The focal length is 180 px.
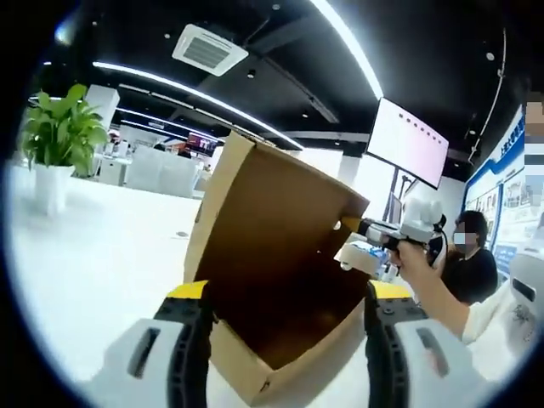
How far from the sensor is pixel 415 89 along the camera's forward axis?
1.62m

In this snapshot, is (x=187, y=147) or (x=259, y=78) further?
(x=187, y=147)

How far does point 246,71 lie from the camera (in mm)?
2434

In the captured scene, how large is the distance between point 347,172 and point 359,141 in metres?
0.99

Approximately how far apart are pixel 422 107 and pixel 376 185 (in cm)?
265.3

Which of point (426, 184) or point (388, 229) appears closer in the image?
point (388, 229)

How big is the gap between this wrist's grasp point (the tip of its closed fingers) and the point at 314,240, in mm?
207

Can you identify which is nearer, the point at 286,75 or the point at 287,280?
the point at 287,280

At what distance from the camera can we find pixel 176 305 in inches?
2.71

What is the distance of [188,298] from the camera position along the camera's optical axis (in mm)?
77

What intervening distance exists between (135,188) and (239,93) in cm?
344.9

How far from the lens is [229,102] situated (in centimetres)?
370.6

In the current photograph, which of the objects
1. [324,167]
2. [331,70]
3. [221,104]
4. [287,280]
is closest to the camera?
[287,280]

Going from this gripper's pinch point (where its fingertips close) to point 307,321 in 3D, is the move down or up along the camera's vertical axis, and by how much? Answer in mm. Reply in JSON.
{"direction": "down", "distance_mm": 151}

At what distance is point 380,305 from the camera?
0.07 meters

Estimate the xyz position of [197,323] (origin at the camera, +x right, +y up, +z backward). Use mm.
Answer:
(-39, -52, -60)

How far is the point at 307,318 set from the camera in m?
0.28

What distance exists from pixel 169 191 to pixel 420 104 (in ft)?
10.98

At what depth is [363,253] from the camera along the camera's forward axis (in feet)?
1.21

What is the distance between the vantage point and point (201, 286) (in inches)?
3.62

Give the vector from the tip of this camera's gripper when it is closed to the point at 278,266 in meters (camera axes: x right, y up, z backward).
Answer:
(-0.010, -0.052, -0.168)

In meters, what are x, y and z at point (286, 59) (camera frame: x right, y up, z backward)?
(0.007, 2.205, -2.034)

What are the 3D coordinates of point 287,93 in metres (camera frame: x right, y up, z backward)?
(0.043, 2.203, -2.991)

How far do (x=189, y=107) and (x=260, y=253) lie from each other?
5460 millimetres

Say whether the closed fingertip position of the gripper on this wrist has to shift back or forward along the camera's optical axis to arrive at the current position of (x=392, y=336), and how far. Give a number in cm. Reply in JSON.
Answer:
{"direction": "back", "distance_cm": 7.6}

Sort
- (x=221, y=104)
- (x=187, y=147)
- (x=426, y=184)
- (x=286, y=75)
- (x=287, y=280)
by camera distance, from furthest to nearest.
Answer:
1. (x=221, y=104)
2. (x=187, y=147)
3. (x=286, y=75)
4. (x=426, y=184)
5. (x=287, y=280)

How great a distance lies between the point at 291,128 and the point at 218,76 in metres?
2.73
